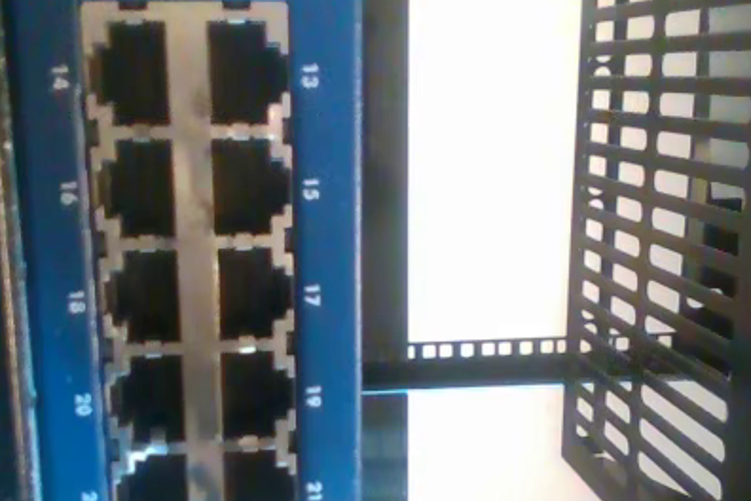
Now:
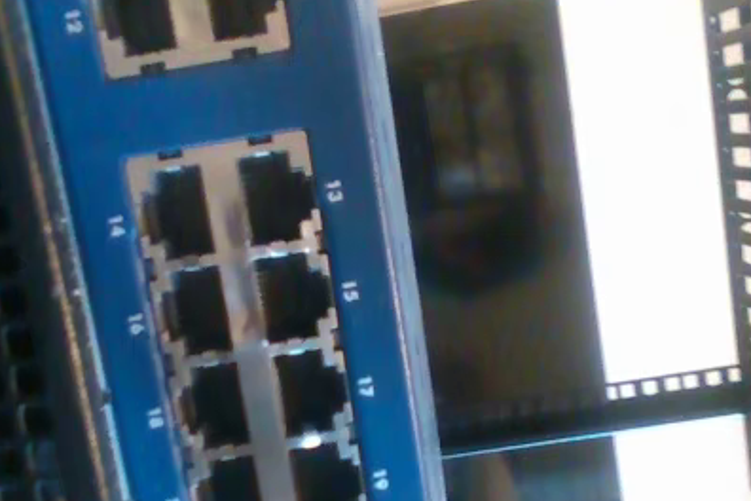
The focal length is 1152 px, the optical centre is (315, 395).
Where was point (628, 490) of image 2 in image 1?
[417, 448]
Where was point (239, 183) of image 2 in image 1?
[207, 50]
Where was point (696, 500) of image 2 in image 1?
[478, 464]
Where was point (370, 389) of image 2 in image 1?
[317, 298]
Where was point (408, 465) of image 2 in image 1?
[345, 385]
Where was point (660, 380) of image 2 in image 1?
[477, 344]
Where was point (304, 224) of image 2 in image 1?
[272, 108]
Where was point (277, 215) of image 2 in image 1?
[244, 93]
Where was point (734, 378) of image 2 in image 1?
[555, 349]
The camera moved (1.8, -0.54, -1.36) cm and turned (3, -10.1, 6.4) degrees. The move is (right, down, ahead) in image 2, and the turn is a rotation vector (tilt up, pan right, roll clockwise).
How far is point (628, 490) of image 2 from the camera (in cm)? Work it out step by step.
Same point in image 1: (417, 448)
Lens distortion: small
Corrected for the turn = (417, 448) rotated by (-3, 10.1, -6.4) degrees = (637, 488)
Disparity in x = 637 - 628 = 9 px, too small to triangulate
Depth ≈ 278.8 cm
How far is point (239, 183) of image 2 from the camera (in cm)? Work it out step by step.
Same point in image 1: (207, 50)
Lens distortion: small
Corrected for the turn = (207, 50) rotated by (-3, 10.1, -6.4) degrees = (376, 119)
Disparity in x = 376 - 239 = 137 px
Pixels from centre = 376 - 315 = 61 px
Depth = (focal length × move right - pixels from centre × move ahead) / disparity = (1152 × 1.8 - 61 × (-1.36)) / 137 = (2073.6 - (-82.96)) / 137 = 2156.56 / 137 = 15.7 cm
